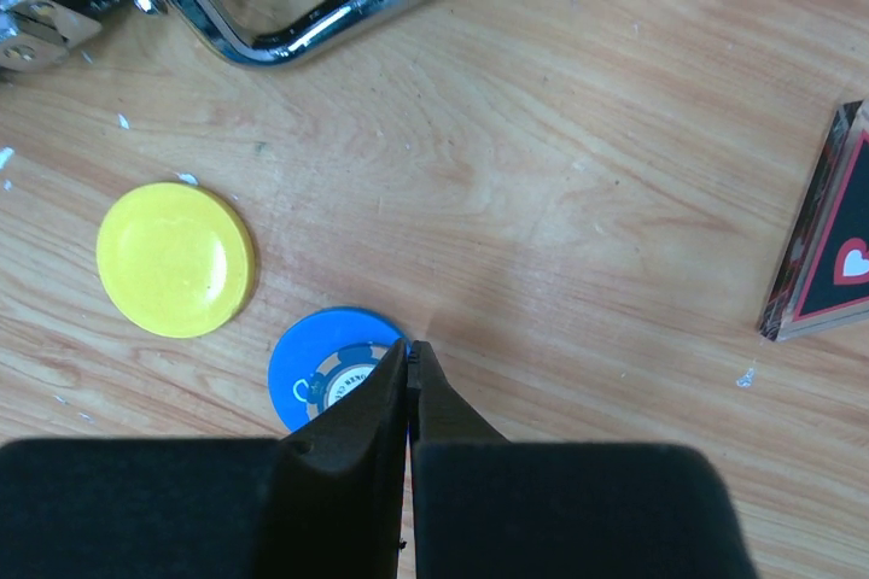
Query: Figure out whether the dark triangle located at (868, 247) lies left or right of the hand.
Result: right
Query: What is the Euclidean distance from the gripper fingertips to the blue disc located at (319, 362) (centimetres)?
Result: 3.6 centimetres
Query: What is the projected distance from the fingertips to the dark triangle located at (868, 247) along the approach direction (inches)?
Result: 0.9 inches
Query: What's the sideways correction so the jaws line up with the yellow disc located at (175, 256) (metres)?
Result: 0.075 metres left
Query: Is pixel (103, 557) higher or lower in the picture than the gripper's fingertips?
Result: lower
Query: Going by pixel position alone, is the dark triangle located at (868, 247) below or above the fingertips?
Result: above
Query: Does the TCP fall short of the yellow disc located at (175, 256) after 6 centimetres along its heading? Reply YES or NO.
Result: NO
